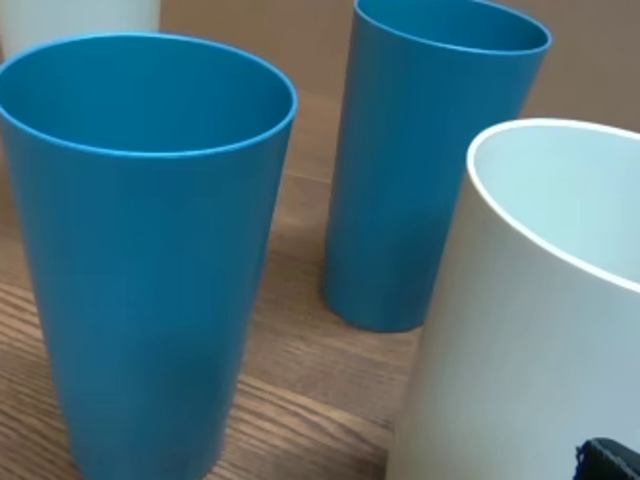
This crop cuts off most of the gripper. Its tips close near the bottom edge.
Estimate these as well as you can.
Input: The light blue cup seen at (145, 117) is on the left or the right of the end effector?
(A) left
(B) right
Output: A
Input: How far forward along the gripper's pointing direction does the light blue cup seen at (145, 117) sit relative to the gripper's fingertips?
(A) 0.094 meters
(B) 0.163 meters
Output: B
